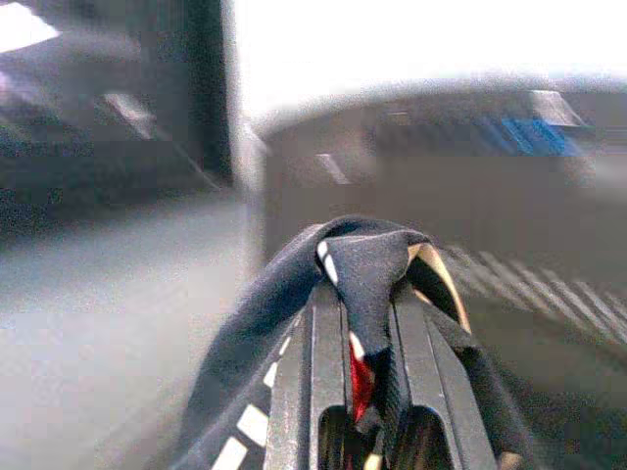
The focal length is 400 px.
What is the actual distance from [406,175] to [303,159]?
0.104 m

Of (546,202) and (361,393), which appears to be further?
(546,202)

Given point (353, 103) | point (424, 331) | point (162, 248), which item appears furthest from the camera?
point (162, 248)

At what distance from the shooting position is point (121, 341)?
48.4 centimetres

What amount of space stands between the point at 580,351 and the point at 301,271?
271 millimetres

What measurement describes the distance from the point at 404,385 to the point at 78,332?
47.8 centimetres

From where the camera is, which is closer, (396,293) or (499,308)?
(396,293)

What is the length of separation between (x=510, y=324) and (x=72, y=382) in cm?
46.1

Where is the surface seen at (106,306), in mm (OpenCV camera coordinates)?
(-243, 92, 463)

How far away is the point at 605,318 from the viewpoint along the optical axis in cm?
26.6

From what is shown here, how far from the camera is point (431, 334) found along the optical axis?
0.078 m

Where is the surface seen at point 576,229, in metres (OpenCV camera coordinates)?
(0.172, 0.001, 0.259)

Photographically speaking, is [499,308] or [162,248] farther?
[162,248]

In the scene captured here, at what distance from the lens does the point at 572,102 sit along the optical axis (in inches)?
9.56

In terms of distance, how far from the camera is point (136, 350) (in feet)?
1.640

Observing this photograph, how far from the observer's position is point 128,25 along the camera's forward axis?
0.450m

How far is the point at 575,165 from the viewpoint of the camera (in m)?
0.248

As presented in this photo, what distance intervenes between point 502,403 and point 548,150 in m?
0.232

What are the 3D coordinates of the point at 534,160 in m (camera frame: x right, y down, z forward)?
(0.145, -0.045, 0.260)

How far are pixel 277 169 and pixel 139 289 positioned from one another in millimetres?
242

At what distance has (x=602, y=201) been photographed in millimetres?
245

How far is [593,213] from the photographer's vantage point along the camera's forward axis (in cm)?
25.0

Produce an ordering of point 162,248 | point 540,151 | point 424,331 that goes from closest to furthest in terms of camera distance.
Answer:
point 424,331 → point 540,151 → point 162,248
